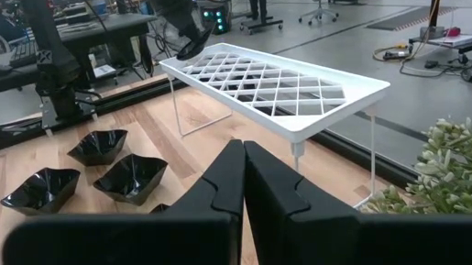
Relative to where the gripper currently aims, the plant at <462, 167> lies 11.0 cm right and 2.5 cm down.
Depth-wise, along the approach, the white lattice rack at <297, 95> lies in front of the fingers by 21.6 cm.
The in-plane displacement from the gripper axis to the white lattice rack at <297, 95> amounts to 8.0 cm right and 5.5 cm down.
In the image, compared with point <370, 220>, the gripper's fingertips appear higher.
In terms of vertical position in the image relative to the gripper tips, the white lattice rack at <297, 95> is further up.
